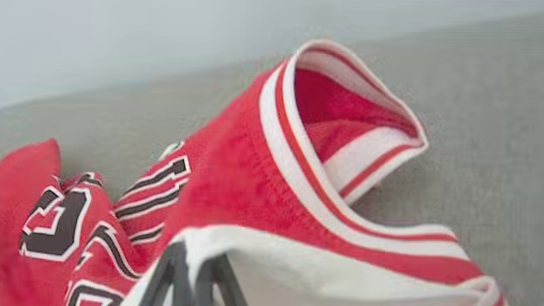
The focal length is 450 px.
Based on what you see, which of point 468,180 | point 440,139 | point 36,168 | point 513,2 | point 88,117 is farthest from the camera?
point 513,2

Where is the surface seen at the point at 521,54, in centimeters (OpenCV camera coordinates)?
(13.6, -5.3, 27.7)

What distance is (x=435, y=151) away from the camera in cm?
23.7

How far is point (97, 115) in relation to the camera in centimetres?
39.7

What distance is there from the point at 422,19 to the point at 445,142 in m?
0.299

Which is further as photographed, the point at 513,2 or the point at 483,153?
the point at 513,2

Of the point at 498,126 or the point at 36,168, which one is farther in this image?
the point at 36,168

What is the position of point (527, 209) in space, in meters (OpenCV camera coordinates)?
(0.103, 0.024, 0.197)

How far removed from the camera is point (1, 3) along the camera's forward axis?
2.123 ft

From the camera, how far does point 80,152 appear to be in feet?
1.153

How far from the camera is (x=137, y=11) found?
0.591m

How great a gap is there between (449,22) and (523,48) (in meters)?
0.228

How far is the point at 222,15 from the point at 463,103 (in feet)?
1.209

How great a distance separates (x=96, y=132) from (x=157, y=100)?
5.8 cm

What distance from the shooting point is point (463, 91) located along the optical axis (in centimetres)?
26.6

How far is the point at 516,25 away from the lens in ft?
0.985

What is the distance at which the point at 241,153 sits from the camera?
166 mm

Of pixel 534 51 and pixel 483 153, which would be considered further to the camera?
pixel 534 51

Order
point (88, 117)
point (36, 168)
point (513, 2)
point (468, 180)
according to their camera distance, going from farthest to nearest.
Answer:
point (513, 2) > point (88, 117) > point (36, 168) > point (468, 180)

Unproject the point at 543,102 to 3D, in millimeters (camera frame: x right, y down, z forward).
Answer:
(130, -23, 241)

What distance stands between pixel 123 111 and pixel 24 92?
50.5cm

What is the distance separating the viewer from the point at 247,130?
17.1cm

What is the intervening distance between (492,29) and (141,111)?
25.4cm
